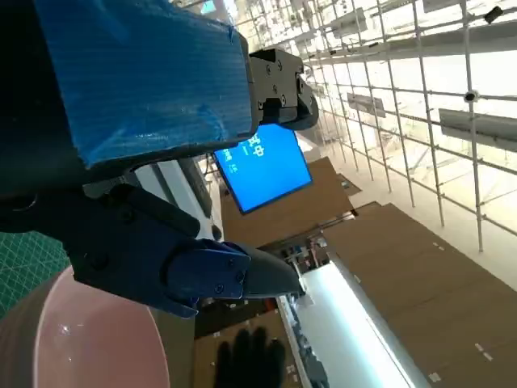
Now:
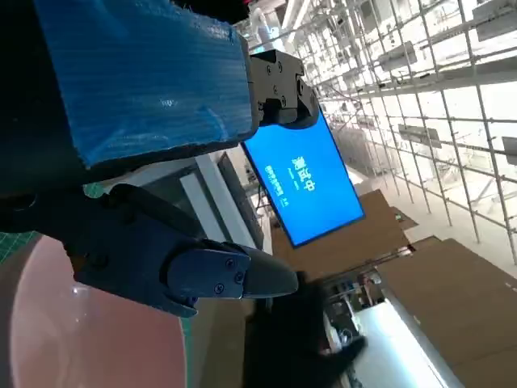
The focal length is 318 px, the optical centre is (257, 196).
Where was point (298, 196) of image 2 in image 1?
[247, 162]
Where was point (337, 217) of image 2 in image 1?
[285, 183]
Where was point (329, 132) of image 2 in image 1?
hidden
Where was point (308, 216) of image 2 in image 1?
[257, 182]
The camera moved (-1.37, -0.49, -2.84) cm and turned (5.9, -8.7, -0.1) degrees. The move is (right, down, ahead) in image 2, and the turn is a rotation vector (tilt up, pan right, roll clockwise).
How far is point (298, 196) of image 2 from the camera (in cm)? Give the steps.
Match in image 1: (247, 162)
Lens distortion: small
With the camera's turn undone = (247, 162) rotated by (-5.9, 8.7, 0.1) degrees = (295, 195)
Parallax in x = 295 - 298 = -3 px, too small to triangulate
Depth by eye ≈ 130.9 cm
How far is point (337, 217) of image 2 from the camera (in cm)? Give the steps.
Match in image 1: (285, 183)
Lens distortion: small
With the camera's turn undone = (285, 183) rotated by (-5.9, 8.7, 0.1) degrees = (335, 216)
Parallax in x = 335 - 337 = -2 px, too small to triangulate
Depth by eye ≈ 132.7 cm
